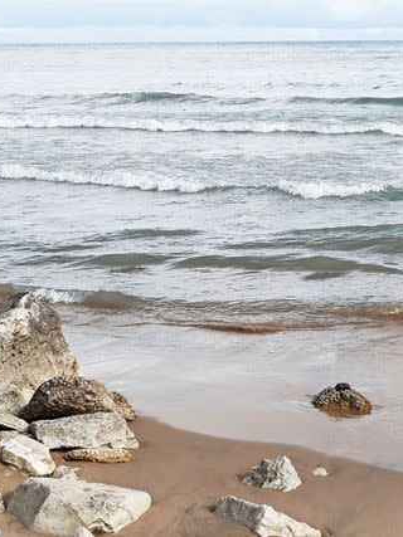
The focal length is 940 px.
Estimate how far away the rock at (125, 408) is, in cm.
653.9
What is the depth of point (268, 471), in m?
5.398
